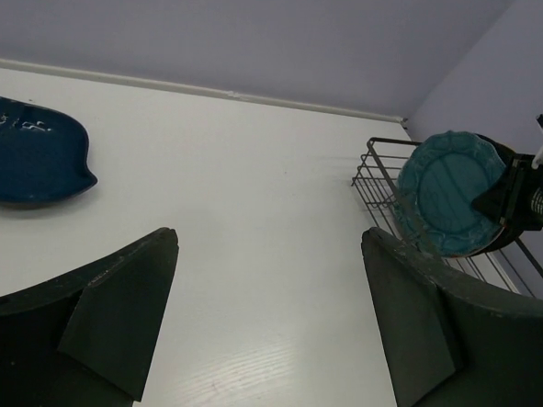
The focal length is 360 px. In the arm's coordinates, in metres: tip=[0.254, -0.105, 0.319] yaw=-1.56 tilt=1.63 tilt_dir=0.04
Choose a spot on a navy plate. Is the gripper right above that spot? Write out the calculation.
Navy plate: pixel (37, 144)
Spot straight below the gripper: (151, 401)
Error right in the image: about -0.213 m
Error up in the image: about 0.267 m
Image right, in the arm's axes = (cos(yaw), sin(yaw)) = (cos(-1.56), sin(-1.56)) = (0.011, -1.000)
Image up, in the arm's axes = (-sin(yaw), cos(yaw)) = (1.000, 0.011)
Move = error right * image right + error up * image up = -0.213 * (0.011, -1.000) + 0.267 * (1.000, 0.011) = (0.265, 0.216) m
Goal = tip + move = (0.254, -0.105) + (0.265, 0.216) = (0.519, 0.111) m
Length of the move = sqrt(0.265^2 + 0.216^2) = 0.342 m
Lined up (within 0.02 m)? 0.342 >= 0.02, so no
